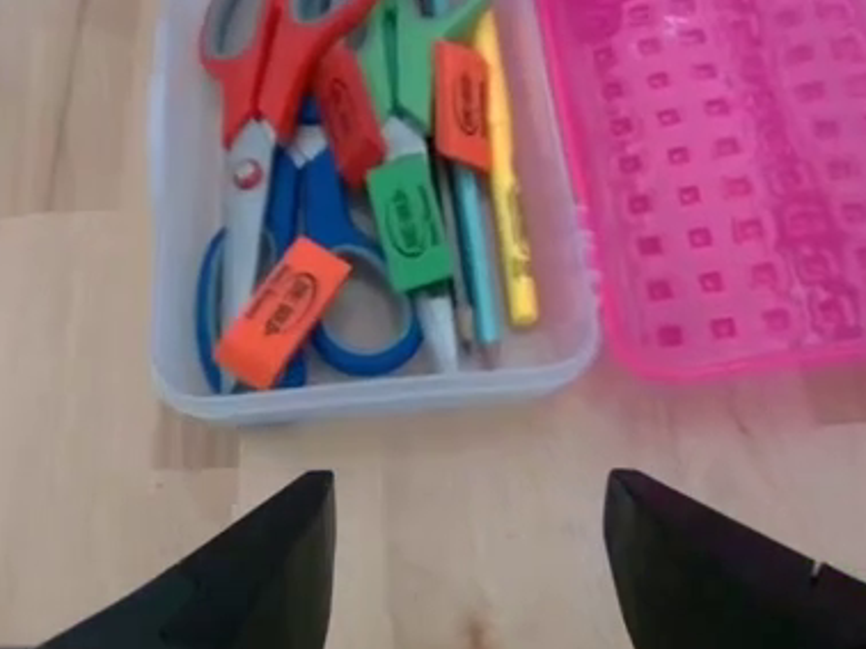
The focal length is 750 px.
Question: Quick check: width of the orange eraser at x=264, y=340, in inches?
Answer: 0.8in

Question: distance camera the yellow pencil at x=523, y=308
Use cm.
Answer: 24.3cm

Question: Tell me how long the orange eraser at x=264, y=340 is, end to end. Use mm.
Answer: 49mm

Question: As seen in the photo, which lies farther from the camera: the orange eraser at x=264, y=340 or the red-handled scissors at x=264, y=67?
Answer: The red-handled scissors

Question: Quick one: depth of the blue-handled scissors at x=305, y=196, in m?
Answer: 0.257m

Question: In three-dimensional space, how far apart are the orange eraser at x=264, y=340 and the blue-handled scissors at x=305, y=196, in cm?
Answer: 6.1cm

